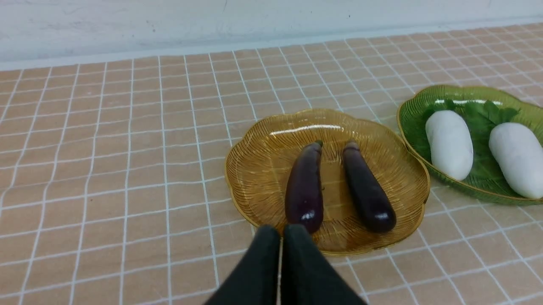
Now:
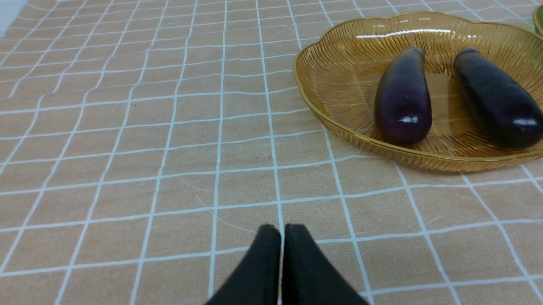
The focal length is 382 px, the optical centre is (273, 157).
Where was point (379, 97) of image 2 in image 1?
[288, 196]
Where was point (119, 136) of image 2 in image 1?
[82, 233]
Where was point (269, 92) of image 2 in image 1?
[205, 180]
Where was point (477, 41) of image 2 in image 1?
[359, 135]
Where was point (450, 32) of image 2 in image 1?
[340, 128]
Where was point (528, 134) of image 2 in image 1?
[383, 225]
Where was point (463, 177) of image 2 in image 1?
[346, 256]
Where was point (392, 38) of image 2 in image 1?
[300, 131]
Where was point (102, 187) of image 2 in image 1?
[75, 286]
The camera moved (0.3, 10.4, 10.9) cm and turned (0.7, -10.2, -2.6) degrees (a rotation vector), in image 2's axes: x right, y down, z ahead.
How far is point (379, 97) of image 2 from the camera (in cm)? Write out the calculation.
In image 1: (288, 196)
Lens distortion: small
With the camera's turn undone = (288, 196) rotated by (-0.7, 10.2, 2.6) degrees = (355, 204)
Shift in y = 204 - 97 = 107 px
Pixels from centre = 204 - 157 = 47 px
Depth = (focal length · move down - pixels from centre · move ahead) / shift = (382 · 10.4 - 47 · 10.9) / 107 = (3972.8 - 512.3) / 107 = 3460.5 / 107 = 32.3 cm
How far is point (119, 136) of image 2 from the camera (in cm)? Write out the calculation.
In image 1: (82, 233)
Lens distortion: small
With the camera's turn undone = (82, 233) rotated by (-0.7, 10.2, 2.6) degrees = (157, 226)
Shift in y = 226 - 136 = 90 px
Pixels from centre = 226 - 157 = 69 px
Depth = (focal length · move down - pixels from centre · move ahead) / shift = (382 · 10.4 - 69 · 10.9) / 90 = (3972.8 - 752.1) / 90 = 3220.7 / 90 = 35.8 cm
